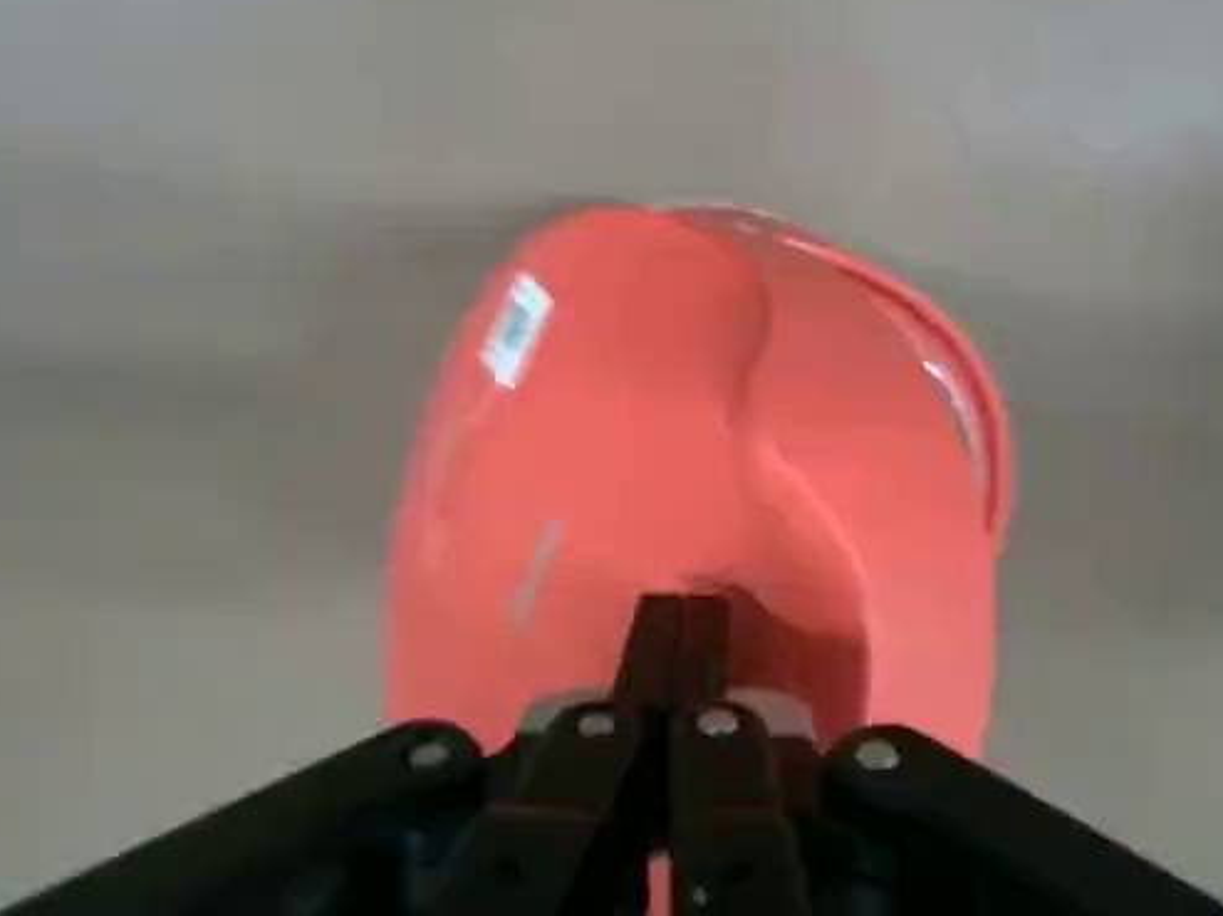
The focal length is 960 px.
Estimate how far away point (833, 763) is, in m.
0.10
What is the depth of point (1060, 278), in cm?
47.7
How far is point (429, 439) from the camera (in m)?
0.16
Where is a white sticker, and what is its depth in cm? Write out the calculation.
Pixel: (526, 308)
Edge pixels: (495, 376), (537, 284)
Size in pixels = √((537 - 495)² + (376 - 284)²) = 101 px
Actual size ≈ 1.7 cm
Distance = focal length × actual size / size in pixels = 960 × 1.7 / 101 = 16.2 cm
